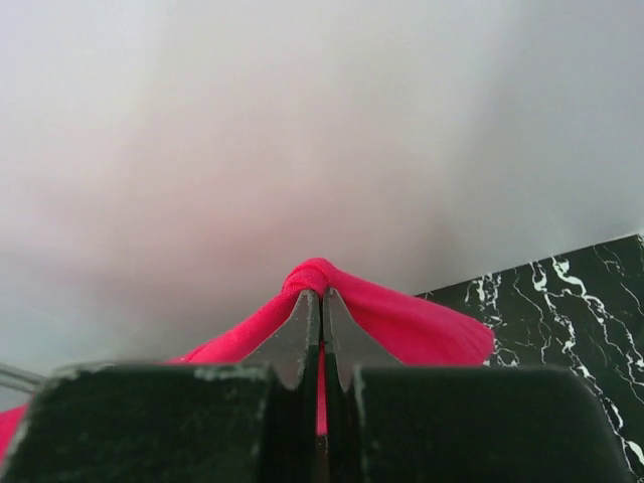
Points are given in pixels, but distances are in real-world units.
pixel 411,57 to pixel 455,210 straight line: 9.1 inches
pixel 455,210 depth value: 20.6 inches
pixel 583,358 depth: 21.0 inches
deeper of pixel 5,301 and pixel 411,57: pixel 5,301
